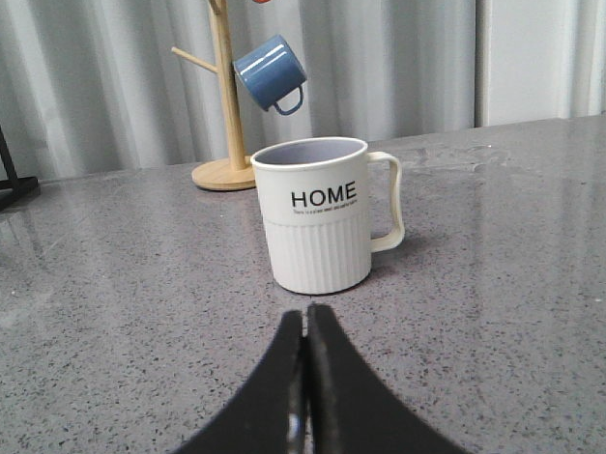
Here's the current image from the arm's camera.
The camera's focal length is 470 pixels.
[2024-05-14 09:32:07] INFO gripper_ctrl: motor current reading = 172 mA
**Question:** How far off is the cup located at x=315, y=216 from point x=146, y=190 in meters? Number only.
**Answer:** 0.393

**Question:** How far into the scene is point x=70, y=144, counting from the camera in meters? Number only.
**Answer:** 0.742

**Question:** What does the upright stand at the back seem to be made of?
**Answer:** Light-coloured wood

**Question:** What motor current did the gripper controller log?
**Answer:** The gripper controller logged a motor current of 172 mA.

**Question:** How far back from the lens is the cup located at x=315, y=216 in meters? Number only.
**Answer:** 0.312

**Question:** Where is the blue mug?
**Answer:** The blue mug is hanging on the wooden stand, behind the white mug.

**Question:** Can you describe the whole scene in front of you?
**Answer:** A white mug with lettering on its side stands on a grey speckled surface. Behind it, a wooden stand holds a blue mug, with a pale, vertically ridged backdrop further back. A dark gripper reaches in from the bottom of the view.

